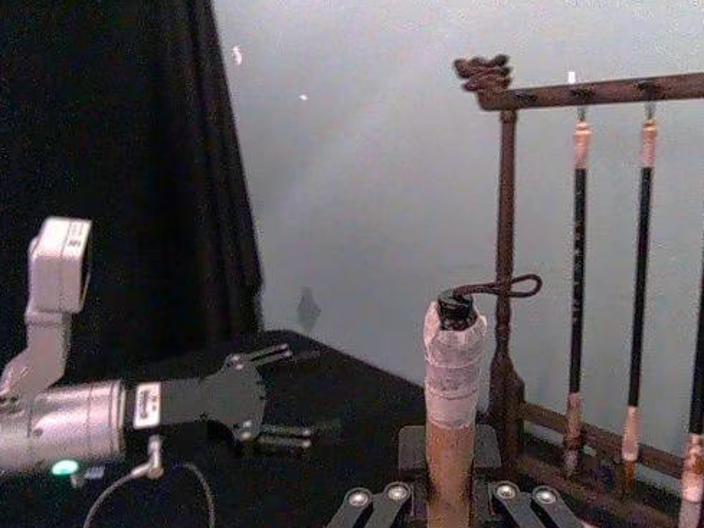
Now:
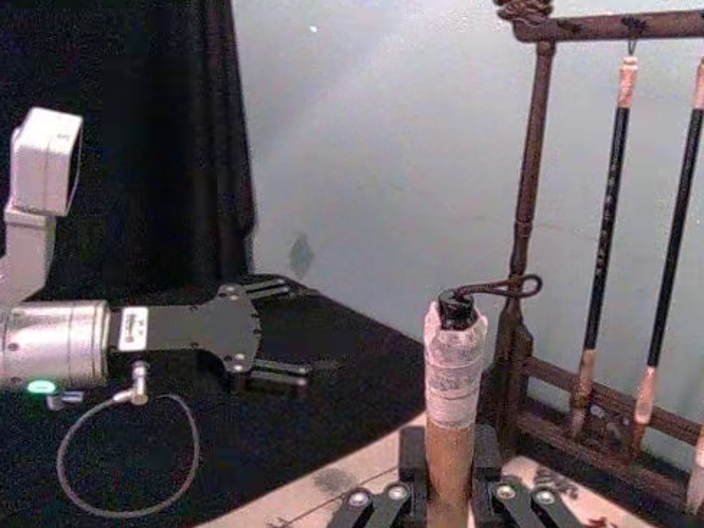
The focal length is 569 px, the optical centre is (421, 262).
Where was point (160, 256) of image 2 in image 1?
[170, 322]
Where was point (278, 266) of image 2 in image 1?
[286, 322]
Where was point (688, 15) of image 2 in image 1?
[628, 84]
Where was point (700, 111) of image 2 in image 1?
[648, 169]
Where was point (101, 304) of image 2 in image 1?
[116, 384]
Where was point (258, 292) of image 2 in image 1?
[262, 359]
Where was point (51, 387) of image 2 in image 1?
[74, 466]
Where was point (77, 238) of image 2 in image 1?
[89, 311]
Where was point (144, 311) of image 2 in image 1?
[157, 387]
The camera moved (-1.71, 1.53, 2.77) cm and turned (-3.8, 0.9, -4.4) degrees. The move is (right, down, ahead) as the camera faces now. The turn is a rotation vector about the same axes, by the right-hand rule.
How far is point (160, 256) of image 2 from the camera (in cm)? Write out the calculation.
Match in image 1: (170, 322)
Lens distortion: small
With the camera's turn undone = (170, 322) rotated by (3.8, -0.9, 4.4) degrees = (158, 265)
Disparity in y = 265 − 256 = 9 px, too small to triangulate
Depth by eye ≈ 96.5 cm
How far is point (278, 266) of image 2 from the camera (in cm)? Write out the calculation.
Match in image 1: (286, 322)
Lens distortion: small
With the camera's turn undone = (286, 322) rotated by (3.8, -0.9, 4.4) degrees = (274, 273)
Disparity in y = 273 − 266 = 7 px, too small to triangulate
Depth by eye ≈ 94.3 cm
